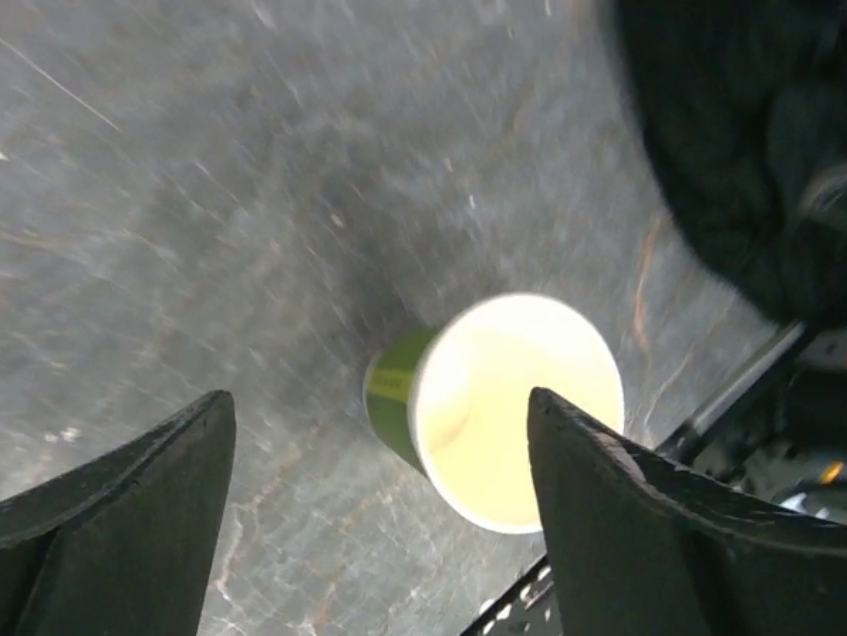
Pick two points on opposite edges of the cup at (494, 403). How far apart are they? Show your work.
Real size: about 8.6 cm
Endpoints: (426, 477), (579, 314)
Size in the image = sqrt((579 - 426)^2 + (477 - 314)^2) = 224 px
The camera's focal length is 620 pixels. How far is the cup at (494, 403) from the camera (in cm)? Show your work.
Depth = focal length * real size / size in the image = 620 * 8.6 / 224 = 23.8 cm
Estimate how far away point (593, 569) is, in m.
0.102
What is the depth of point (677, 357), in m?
0.394
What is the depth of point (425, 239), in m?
0.337
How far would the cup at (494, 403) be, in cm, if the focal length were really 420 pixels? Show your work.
Depth = focal length * real size / size in the image = 420 * 8.6 / 224 = 16.1 cm
